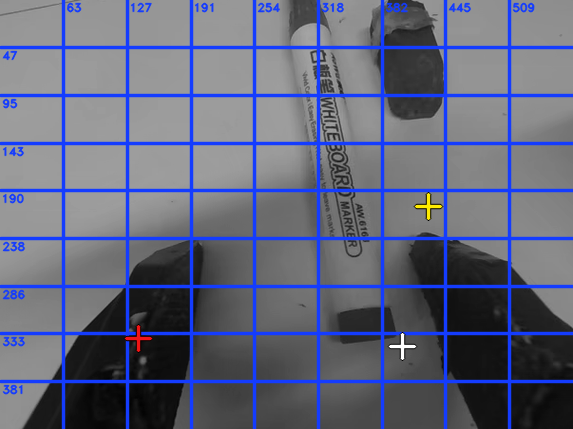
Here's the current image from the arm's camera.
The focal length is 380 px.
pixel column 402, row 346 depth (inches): 3.8
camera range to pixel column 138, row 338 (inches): 2.4
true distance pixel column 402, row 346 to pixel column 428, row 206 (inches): 1.7
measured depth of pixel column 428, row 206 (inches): 4.5
